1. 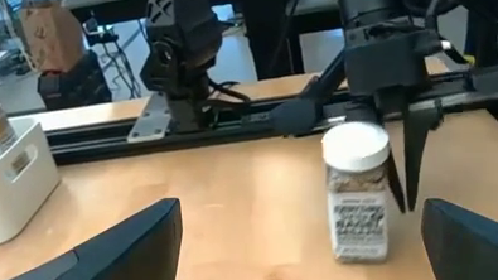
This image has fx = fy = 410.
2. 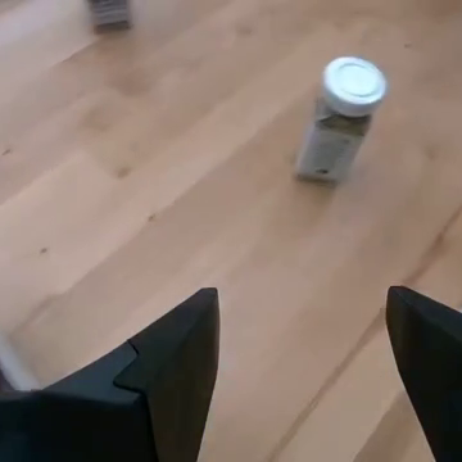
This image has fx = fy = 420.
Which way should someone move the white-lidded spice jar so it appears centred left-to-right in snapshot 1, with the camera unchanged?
left
